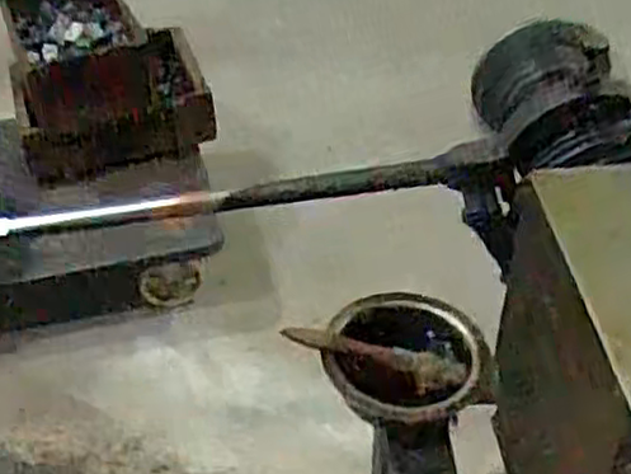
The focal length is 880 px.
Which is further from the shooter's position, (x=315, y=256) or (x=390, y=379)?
(x=315, y=256)

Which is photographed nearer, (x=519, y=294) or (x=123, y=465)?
(x=519, y=294)

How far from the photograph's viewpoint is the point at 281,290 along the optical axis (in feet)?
6.137

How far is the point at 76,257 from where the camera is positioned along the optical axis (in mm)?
1774

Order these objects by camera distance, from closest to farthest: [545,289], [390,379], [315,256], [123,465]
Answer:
1. [545,289]
2. [390,379]
3. [123,465]
4. [315,256]

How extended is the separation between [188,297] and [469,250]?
614 mm

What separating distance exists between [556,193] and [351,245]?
1.193 meters

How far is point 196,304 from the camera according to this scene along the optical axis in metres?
1.937

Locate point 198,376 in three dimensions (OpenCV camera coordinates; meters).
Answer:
(-0.237, 0.284, 1.765)

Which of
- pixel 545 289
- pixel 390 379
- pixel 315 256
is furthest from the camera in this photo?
pixel 315 256

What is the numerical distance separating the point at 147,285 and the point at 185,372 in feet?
0.696

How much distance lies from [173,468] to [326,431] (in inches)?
12.07

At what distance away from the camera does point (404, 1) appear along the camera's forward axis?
0.459m

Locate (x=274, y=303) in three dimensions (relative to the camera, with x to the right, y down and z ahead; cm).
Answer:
(-8.8, 14.2, 188.8)

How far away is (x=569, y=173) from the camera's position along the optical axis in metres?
0.538

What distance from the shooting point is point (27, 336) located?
1825mm

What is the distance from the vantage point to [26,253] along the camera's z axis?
1.662m

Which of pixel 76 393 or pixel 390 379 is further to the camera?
pixel 76 393

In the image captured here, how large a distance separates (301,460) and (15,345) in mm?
645

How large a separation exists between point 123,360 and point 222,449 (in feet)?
0.928

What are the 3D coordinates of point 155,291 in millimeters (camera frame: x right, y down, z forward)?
(-341, 117, 1853)

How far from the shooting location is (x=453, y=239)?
5.302 ft

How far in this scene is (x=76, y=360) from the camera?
69.32 inches
